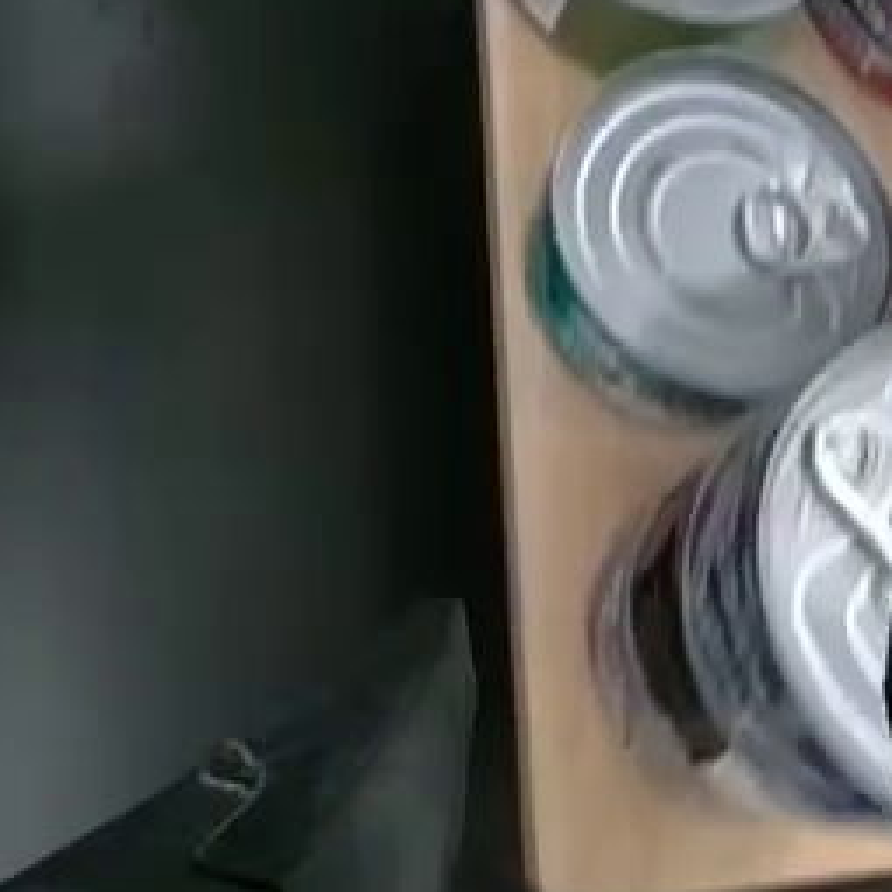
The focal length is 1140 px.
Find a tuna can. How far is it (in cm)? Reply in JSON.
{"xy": [715, 229], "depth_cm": 26.1}
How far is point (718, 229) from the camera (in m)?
0.261
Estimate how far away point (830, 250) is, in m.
0.266
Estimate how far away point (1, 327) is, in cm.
38.0
